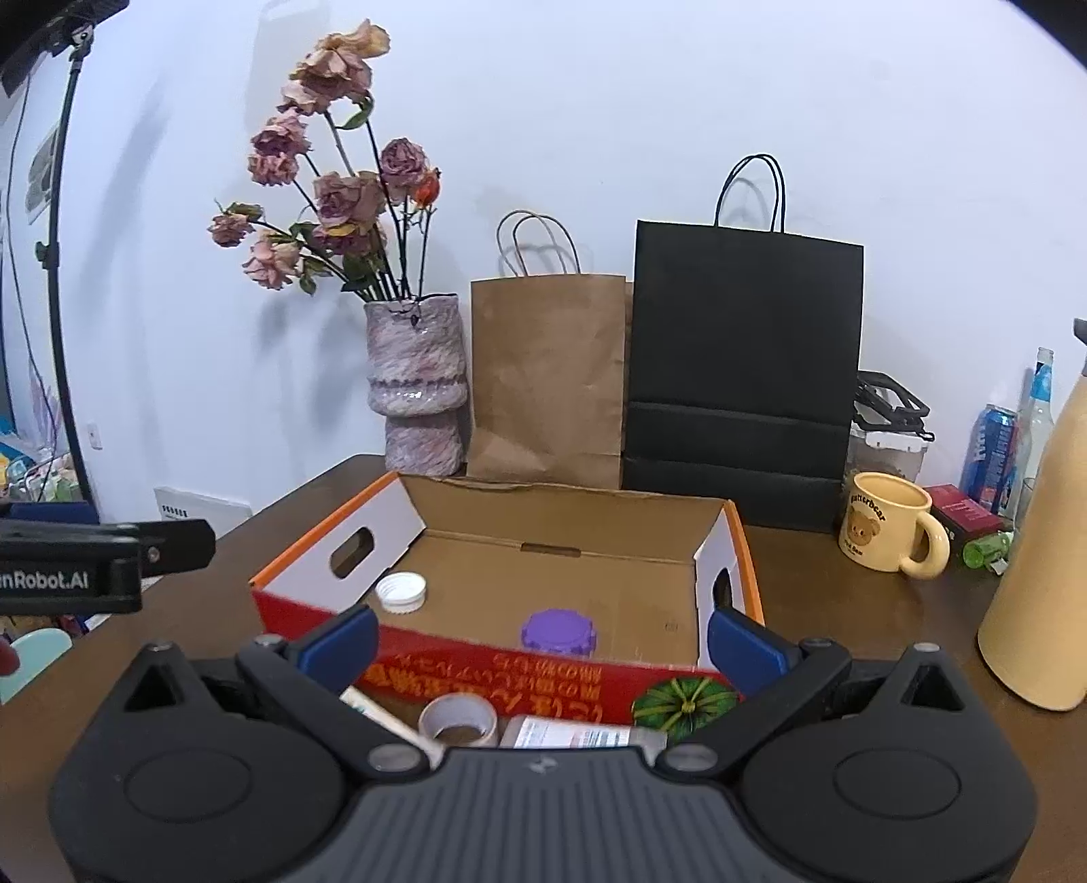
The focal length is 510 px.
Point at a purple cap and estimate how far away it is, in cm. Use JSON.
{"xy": [568, 633], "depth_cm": 34.6}
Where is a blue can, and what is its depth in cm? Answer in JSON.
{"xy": [979, 482], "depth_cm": 50.2}
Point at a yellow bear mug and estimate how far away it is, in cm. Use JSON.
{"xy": [888, 516], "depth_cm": 41.5}
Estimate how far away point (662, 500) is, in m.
0.44
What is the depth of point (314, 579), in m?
0.35
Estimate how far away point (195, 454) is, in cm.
94.5
